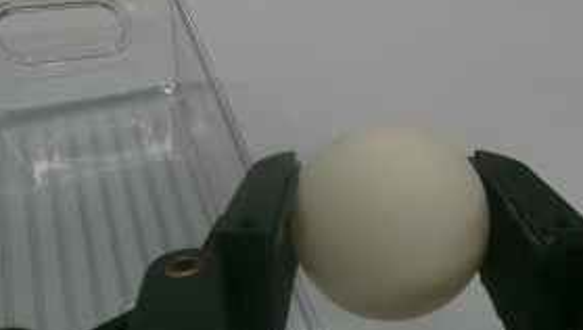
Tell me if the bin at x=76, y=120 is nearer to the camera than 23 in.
yes
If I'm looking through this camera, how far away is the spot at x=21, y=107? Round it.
The camera's distance to the spot at x=21, y=107 comes out to 10 in.
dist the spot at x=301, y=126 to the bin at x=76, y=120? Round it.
The segment joining the spot at x=301, y=126 and the bin at x=76, y=120 has a length of 5 in.
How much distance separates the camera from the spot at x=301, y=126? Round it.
The depth at the spot at x=301, y=126 is 10 in.
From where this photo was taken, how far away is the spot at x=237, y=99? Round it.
The camera sees the spot at x=237, y=99 at a depth of 11 in.
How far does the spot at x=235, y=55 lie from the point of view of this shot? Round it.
The range from the camera to the spot at x=235, y=55 is 11 in.
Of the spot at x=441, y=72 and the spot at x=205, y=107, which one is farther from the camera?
As for the spot at x=205, y=107 and the spot at x=441, y=72, the farther away is the spot at x=441, y=72.
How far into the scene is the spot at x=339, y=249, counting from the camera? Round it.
The depth of the spot at x=339, y=249 is 3 in.
